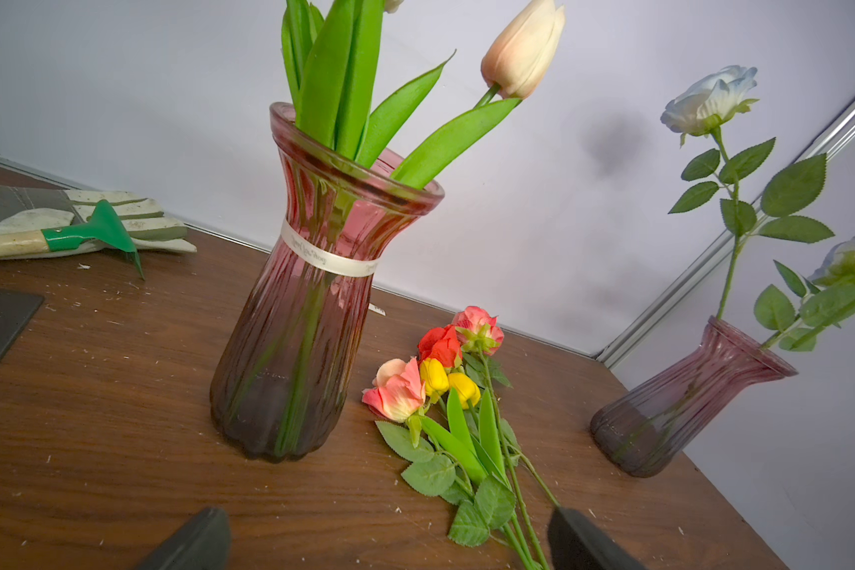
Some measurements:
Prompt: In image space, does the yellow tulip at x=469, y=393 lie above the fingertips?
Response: yes

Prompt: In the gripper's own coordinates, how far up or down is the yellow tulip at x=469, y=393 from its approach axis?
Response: 14.0 cm down

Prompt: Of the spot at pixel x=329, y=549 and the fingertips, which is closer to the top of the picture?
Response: the fingertips

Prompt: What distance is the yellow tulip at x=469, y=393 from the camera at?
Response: 36.5 cm

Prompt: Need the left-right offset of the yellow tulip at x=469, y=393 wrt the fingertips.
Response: 9.2 cm right

